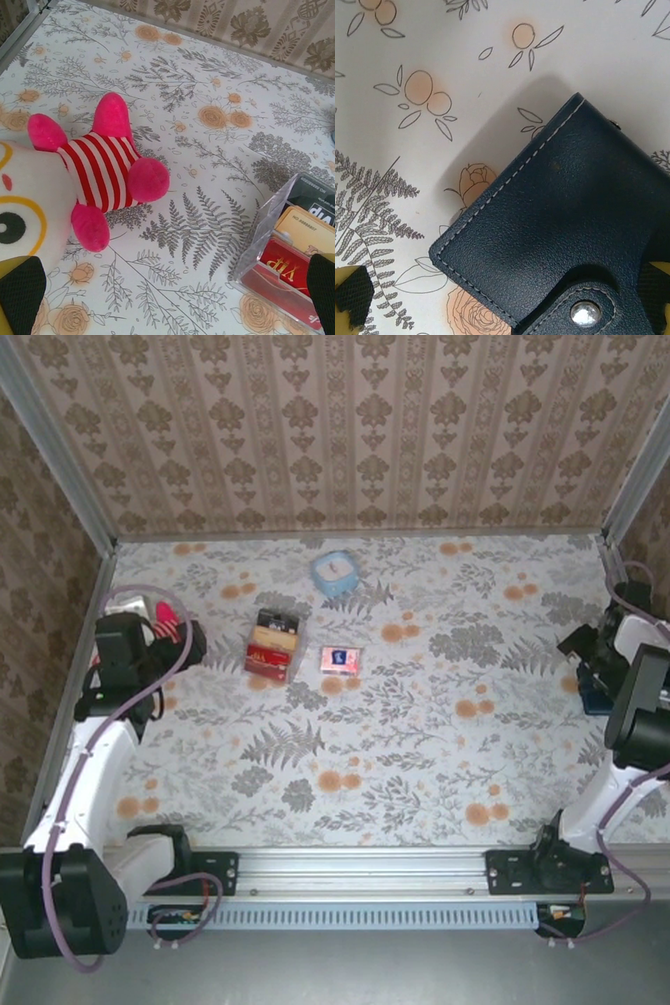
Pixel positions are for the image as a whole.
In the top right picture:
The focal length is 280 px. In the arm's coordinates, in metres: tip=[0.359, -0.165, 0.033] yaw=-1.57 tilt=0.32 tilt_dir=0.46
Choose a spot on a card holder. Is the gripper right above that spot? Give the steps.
Card holder: pixel (586, 192)
Spot straight below the gripper: (506, 275)
Offset right in the picture ~ 0.025 m
Offset up in the picture ~ 0.028 m
Picture right, in the arm's axes = (cos(yaw), sin(yaw)) = (cos(-1.57), sin(-1.57)) = (0.001, -1.000)
Picture up, in the arm's axes = (-sin(yaw), cos(yaw)) = (1.000, 0.001)
Move = offset right * picture right + offset up * picture up = 0.025 * (0.001, -1.000) + 0.028 * (1.000, 0.001) = (0.028, -0.025) m
Target = tip + move = (0.359, -0.165) + (0.028, -0.025) = (0.387, -0.190) m
Distance to move = sqrt(0.028**2 + (-0.025)**2) = 0.038 m
Lined up (within 0.02 m)? 0.038 >= 0.02, so no
